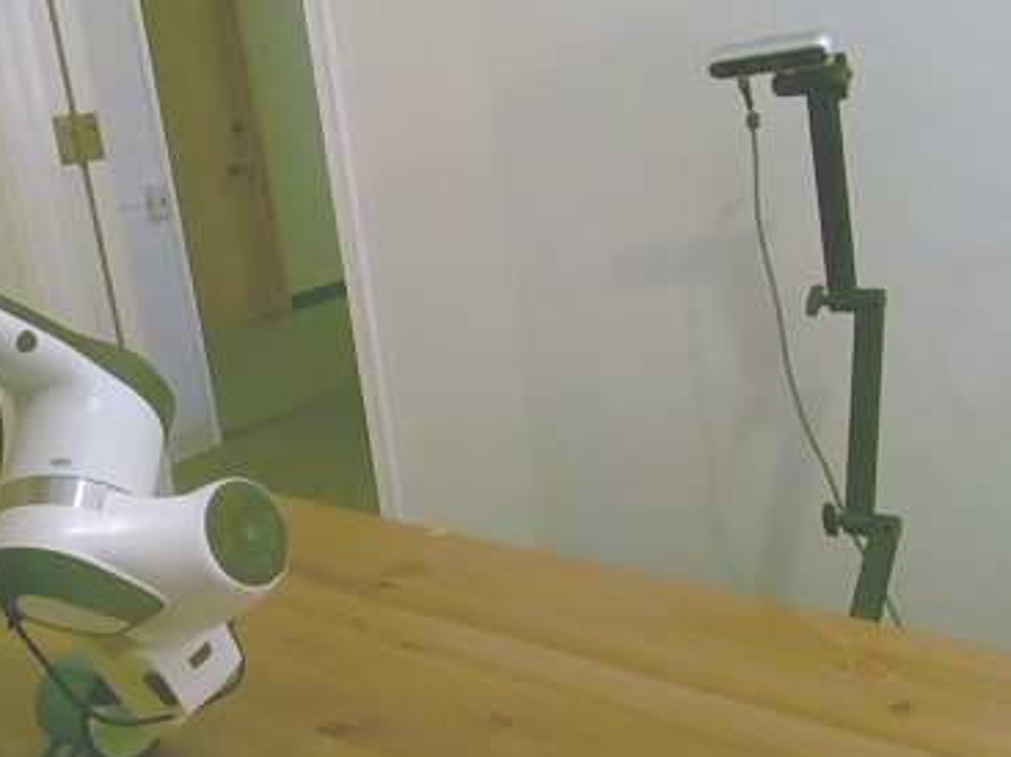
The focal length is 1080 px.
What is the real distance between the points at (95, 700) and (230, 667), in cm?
15.4
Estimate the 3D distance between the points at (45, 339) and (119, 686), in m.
0.31
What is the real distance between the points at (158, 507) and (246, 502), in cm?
5.5
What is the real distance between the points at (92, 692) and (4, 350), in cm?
35.6
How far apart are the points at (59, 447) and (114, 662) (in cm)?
23.0
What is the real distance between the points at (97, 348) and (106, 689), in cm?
31.5
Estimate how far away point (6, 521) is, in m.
0.64
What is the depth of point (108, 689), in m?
0.85
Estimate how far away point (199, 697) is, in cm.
77.3
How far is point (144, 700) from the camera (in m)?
0.82
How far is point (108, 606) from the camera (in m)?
0.65
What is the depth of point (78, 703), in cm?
89.3
